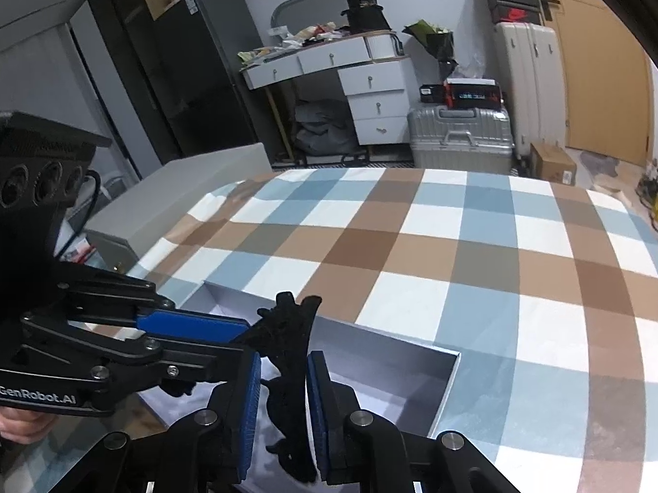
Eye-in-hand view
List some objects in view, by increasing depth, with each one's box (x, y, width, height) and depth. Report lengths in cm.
1. silver suitcase: [408, 106, 106, 68], 96.9 cm
2. white drawer cabinet: [338, 57, 81, 39], 114.5 cm
3. white drawer cabinet: [297, 37, 73, 37], 119.3 cm
4. white desk: [243, 31, 176, 129], 123.8 cm
5. white drawer cabinet: [347, 90, 64, 30], 128.3 cm
6. white drawer cabinet: [243, 55, 60, 34], 138.0 cm
7. white drawer cabinet: [354, 116, 55, 29], 138.7 cm

